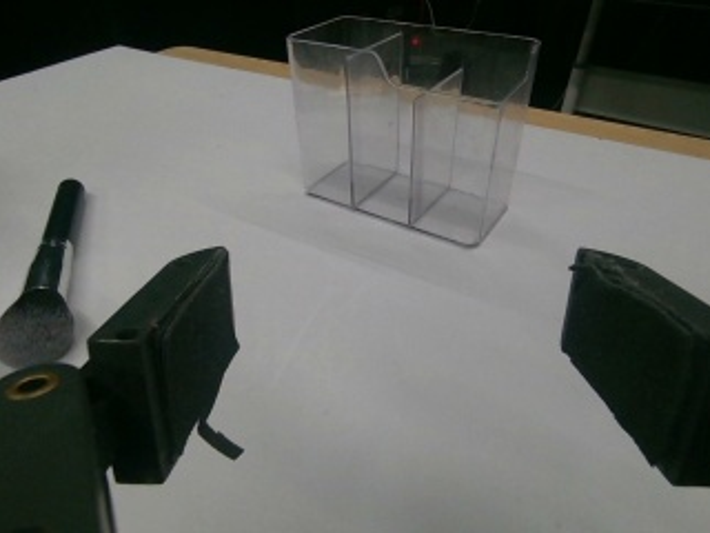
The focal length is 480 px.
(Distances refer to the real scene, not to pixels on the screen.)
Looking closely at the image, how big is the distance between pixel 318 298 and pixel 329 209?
0.280 feet

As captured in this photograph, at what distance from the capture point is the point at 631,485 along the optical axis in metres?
0.170

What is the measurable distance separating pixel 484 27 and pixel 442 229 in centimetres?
154.9

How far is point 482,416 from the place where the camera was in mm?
194

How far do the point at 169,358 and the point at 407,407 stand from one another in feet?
0.466

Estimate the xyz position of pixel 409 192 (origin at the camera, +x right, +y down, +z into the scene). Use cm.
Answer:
(3.1, -4.3, 27.7)

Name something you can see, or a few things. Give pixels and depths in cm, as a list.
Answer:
- brush [41, 289]: 22.8 cm
- organiser [411, 127]: 24.8 cm

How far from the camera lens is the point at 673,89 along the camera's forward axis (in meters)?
1.410

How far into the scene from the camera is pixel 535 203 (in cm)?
31.6

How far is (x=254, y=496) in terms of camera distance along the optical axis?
172 millimetres

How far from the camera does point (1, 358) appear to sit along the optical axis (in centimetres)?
21.5

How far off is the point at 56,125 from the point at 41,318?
293 millimetres

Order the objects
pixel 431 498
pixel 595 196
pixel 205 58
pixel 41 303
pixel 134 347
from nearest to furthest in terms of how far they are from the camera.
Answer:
pixel 134 347 < pixel 431 498 < pixel 41 303 < pixel 595 196 < pixel 205 58

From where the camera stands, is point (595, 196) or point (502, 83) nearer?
point (502, 83)

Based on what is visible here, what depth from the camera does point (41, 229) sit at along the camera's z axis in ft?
1.008

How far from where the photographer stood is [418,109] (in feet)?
0.793

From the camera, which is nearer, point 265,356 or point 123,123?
point 265,356

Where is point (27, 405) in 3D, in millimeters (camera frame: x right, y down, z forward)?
(-42, 18, 62)
